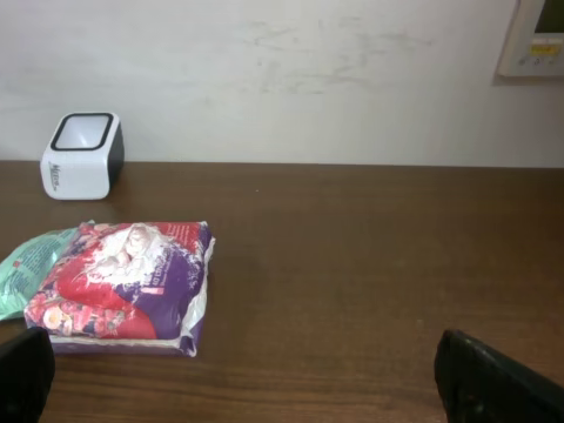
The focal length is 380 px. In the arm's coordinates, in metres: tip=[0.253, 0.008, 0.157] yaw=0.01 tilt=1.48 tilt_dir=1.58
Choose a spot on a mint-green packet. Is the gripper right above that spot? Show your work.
Mint-green packet: pixel (1, 295)
Where the gripper would land: below the image
Gap right in the image ≈ -0.190 m
Gap up in the image ≈ 0.161 m
Image right, in the arm's axes = (cos(yaw), sin(yaw)) = (cos(0.01), sin(0.01)) = (1.000, 0.010)
Image up, in the arm's axes = (-sin(yaw), cos(yaw)) = (-0.010, 1.000)
Move = gap right · image right + gap up · image up = -0.190 · (1.000, 0.010) + 0.161 · (-0.010, 1.000) = (-0.192, 0.159) m
Goal = tip + move = (0.253, 0.008) + (-0.192, 0.159) = (0.061, 0.167) m
Distance to move = √((-0.192)² + 0.159²) = 0.249 m
Lined up (within 0.02 m)? 0.249 ≥ 0.02, so no
